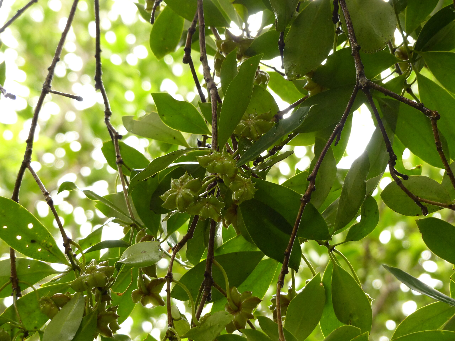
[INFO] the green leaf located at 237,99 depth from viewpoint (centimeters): 40
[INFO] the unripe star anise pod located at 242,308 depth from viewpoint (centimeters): 41
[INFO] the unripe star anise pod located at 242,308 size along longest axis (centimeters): 3
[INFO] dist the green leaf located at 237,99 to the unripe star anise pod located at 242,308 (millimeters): 149
